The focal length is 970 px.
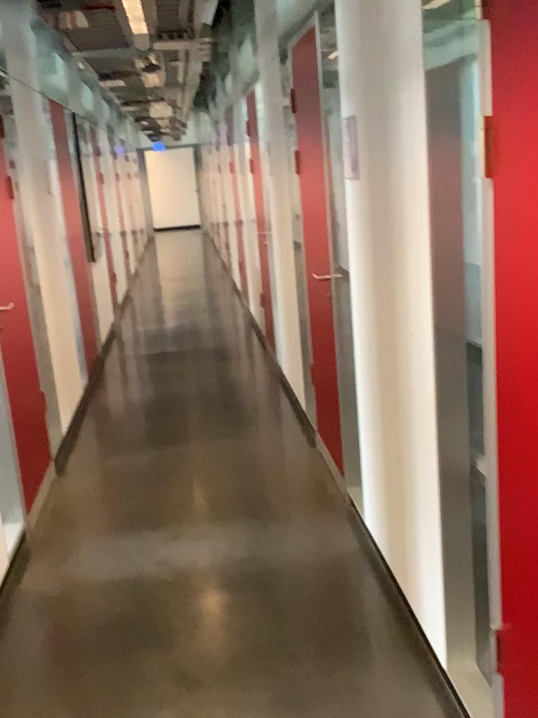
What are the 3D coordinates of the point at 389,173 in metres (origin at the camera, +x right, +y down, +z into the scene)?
(0.34, -0.53, 2.83)

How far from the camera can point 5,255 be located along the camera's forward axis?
456 cm

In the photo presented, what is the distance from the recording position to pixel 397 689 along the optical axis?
2917mm

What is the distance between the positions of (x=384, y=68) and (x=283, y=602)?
192cm

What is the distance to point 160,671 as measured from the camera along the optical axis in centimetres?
315

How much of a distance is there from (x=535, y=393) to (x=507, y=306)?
20cm

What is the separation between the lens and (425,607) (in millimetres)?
3158

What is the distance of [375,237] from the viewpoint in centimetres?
302

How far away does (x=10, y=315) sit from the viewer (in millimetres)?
4454

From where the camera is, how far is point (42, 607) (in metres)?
3.72

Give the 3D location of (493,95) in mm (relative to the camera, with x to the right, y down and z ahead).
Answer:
(451, -525, 2004)

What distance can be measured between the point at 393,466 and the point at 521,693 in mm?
1195

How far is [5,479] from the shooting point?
4164mm

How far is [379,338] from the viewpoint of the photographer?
3130mm

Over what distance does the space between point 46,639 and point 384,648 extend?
1.22 m

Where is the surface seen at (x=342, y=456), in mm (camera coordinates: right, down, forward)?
(358, 471, 4675)
